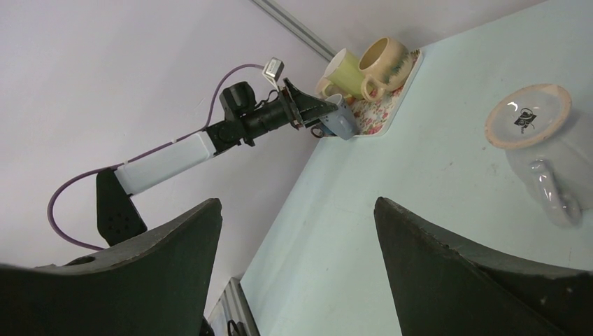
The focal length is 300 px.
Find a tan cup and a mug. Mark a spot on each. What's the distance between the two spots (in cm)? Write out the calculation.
Tan cup: at (386, 61), depth ~ 58.5 cm
Mug: at (343, 73), depth ~ 69.9 cm
Difference in the image plane ~ 6.9 cm
Depth difference = 69.9 - 58.5 = 11.4 cm
Straight-line distance = sqrt(difference in the image plane**2 + depth difference**2) = sqrt(6.9**2 + 11.4**2) = 13.3 cm
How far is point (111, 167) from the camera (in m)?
0.52
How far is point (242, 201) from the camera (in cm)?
88.7
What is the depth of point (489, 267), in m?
0.07
